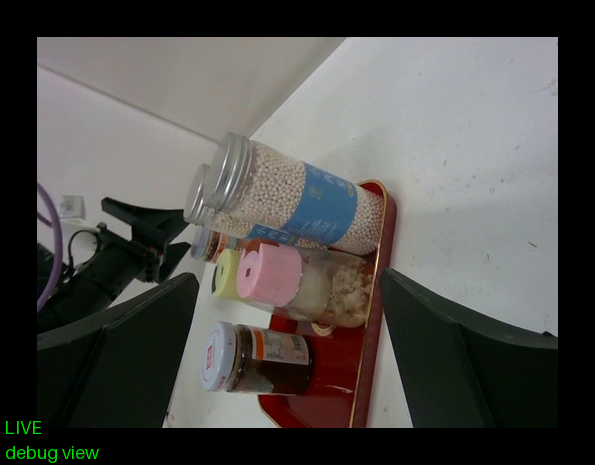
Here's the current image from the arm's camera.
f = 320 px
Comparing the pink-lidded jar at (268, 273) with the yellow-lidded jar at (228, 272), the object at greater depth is the yellow-lidded jar.
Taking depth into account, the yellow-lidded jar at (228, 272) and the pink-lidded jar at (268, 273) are 7.1 cm apart.
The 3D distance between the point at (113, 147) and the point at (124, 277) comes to 53.5 cm.
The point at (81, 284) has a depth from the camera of 37.8 cm.
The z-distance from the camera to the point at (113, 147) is 80.3 cm.
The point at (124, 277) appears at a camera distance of 41.5 cm.
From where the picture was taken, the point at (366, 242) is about 27.3 cm away.
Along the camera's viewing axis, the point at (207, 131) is 87.9 cm out.
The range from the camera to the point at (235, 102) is 73.1 cm.
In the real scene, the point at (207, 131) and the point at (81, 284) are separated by 60.9 cm, point to point.
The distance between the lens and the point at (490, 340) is 6.5 cm.
